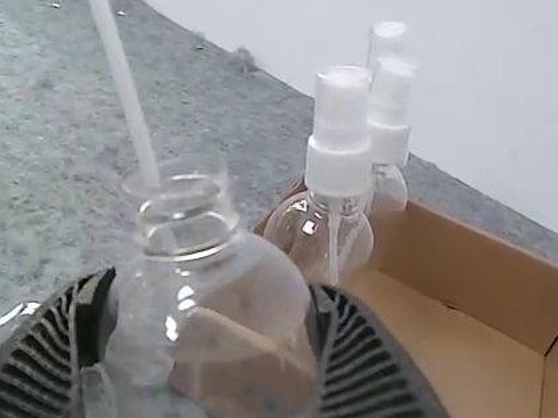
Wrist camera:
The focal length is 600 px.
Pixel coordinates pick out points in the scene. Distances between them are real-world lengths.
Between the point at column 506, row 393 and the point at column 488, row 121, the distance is 0.23 metres.
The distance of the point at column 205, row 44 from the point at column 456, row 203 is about 0.28 metres.
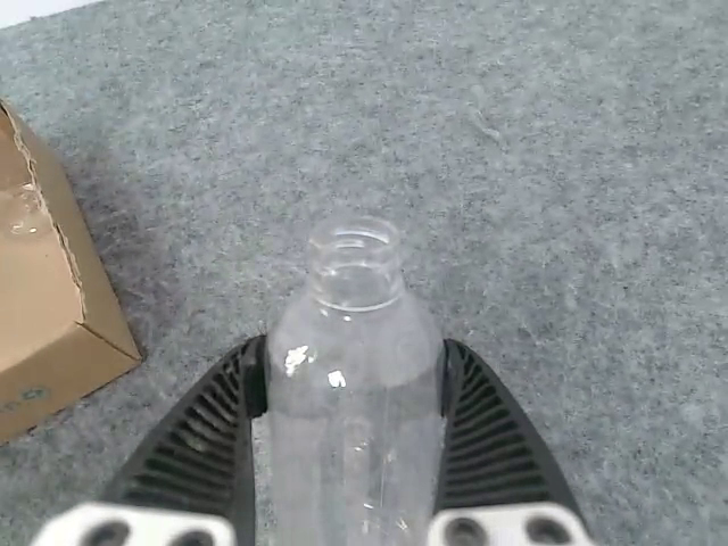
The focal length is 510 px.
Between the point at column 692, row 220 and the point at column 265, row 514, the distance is 0.25 metres.
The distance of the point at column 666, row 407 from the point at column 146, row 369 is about 0.25 metres.
